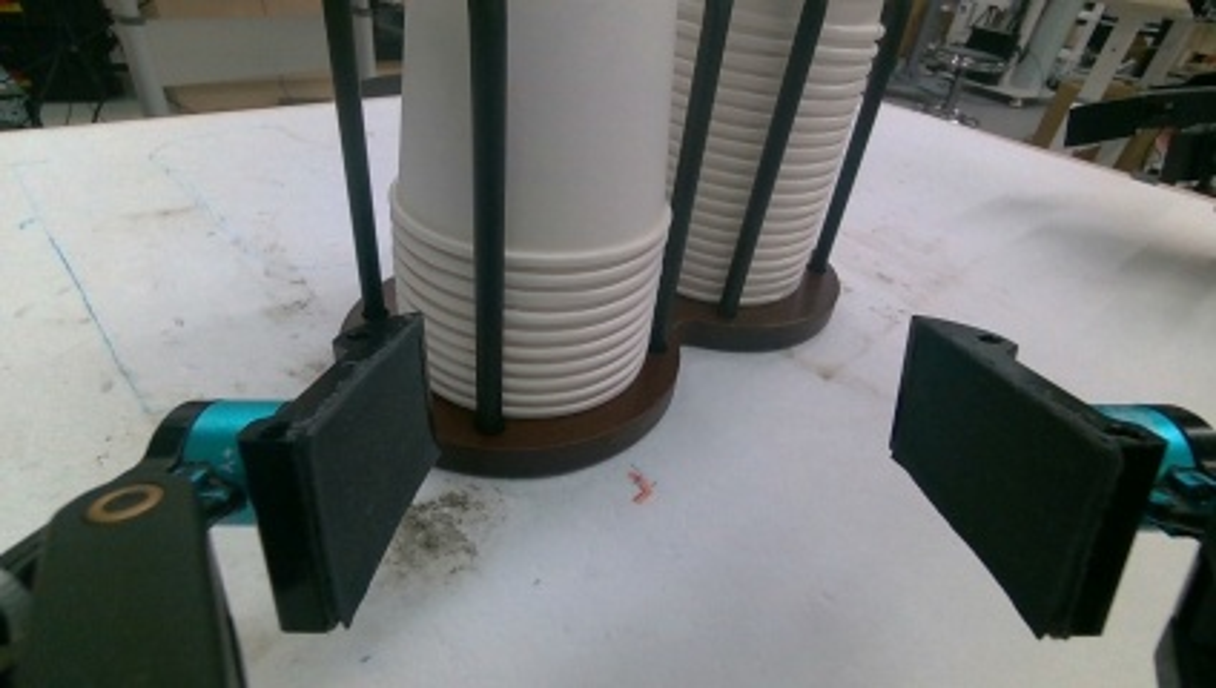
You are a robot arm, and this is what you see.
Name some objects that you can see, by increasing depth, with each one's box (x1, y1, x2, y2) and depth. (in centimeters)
1. white paper cup stack: [390, 0, 677, 419]; 12.9 cm
2. black cup holder rack: [324, 0, 912, 476]; 16.2 cm
3. white paper cup stack: [668, 0, 883, 307]; 18.2 cm
4. stool: [923, 46, 1007, 126]; 327.3 cm

